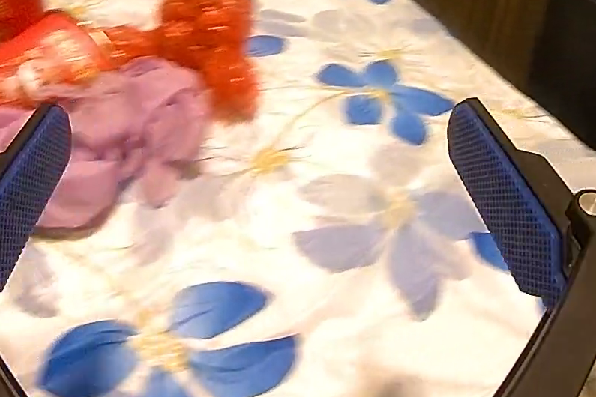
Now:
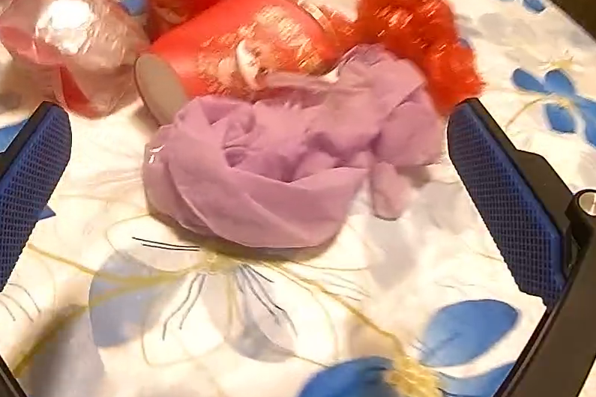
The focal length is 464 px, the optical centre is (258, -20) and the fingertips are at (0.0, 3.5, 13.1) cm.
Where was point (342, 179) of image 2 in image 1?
[90, 170]
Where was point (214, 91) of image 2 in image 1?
[0, 103]
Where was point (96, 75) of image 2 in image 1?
out of view
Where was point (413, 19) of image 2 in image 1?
[194, 28]
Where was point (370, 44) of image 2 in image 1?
[156, 54]
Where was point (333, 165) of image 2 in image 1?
[89, 159]
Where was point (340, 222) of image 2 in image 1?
[105, 207]
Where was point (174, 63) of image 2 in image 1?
out of view
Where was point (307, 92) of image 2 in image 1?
[67, 100]
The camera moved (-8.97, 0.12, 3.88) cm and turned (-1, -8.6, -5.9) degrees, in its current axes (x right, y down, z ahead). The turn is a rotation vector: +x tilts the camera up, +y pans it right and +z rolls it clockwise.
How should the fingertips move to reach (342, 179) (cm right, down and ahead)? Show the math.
In image 1: (90, 170)
Lens distortion: too large to triangulate
Depth by eye ≈ 16.4 cm
Right of the camera ≈ 3.2 cm
Down from the camera ≈ 7.6 cm
From the fingertips = (right, down, depth) - fingertips = (3.2, 7.6, 16.4) - (0.0, 3.5, 13.1) = (3.2, 4.1, 3.3) cm
Is that point where the fingertips would close? no
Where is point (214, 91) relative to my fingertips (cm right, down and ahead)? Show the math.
In image 1: (0, 103)
Lens distortion: too large to triangulate
Depth by eye ≈ 19.6 cm
Right of the camera = (x - centre x) · depth / focal length = (214 - 258) · 19.6 / 464 = -1.9 cm
Down from the camera = (y - centre y) · depth / focal length = (91 - (-20)) · 19.6 / 464 = 4.7 cm
From the fingertips = (right, down, depth) - fingertips = (-1.9, 4.7, 19.6) - (0.0, 3.5, 13.1) = (-1.9, 1.2, 6.5) cm
Is that point where the fingertips would close? no
